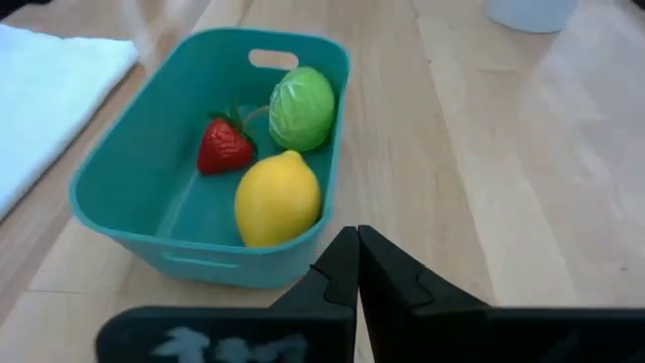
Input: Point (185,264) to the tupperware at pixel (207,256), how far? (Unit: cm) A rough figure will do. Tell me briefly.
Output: About 2 cm.
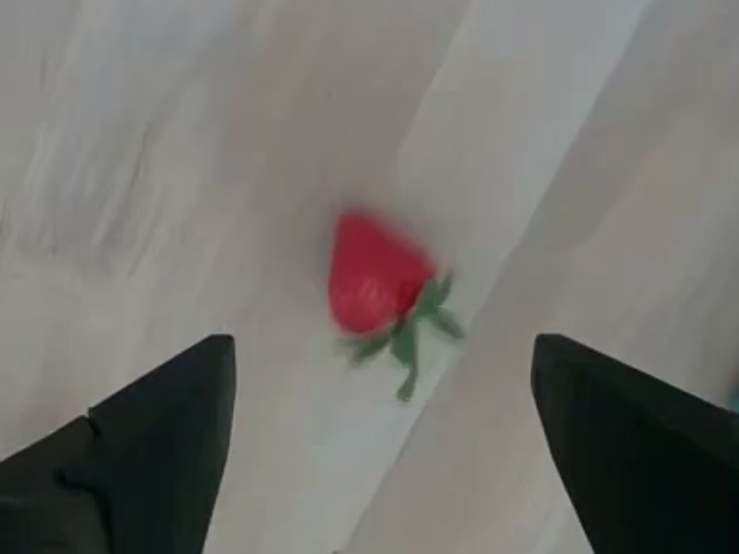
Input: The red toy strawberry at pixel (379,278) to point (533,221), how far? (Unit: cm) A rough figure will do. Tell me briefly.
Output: About 6 cm.
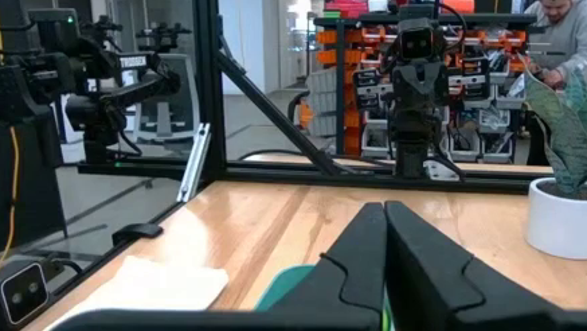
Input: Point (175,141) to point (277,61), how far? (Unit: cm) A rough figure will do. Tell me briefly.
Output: About 220 cm.
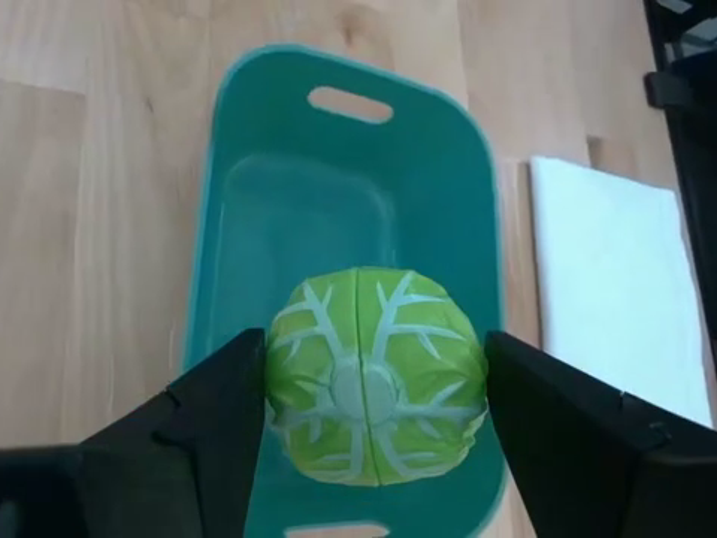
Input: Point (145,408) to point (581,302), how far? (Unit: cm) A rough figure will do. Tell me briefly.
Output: About 24 cm.
